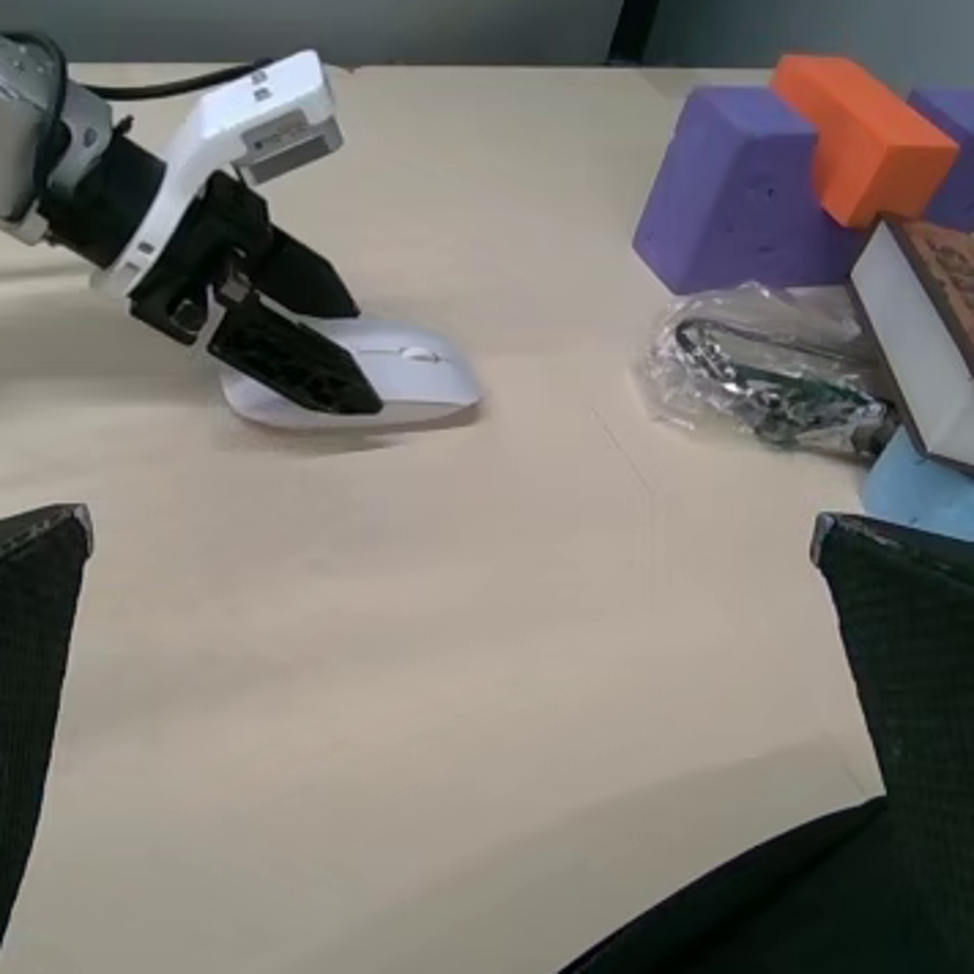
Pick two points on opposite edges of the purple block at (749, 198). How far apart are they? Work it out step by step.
Physical size ~ 10.0 cm
Edge pixels: (749, 88), (749, 280)
Apparent size = 280 - 88 = 192 px
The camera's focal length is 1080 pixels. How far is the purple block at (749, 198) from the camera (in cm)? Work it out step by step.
Depth = focal length * physical size / apparent size = 1080 * 10.0 / 192 = 56.2 cm
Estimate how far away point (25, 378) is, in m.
0.422
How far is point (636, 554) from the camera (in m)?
0.414
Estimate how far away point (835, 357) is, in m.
0.520
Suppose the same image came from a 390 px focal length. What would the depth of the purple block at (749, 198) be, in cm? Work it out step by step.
Depth = focal length * physical size / apparent size = 390 * 10.0 / 192 = 20.3 cm
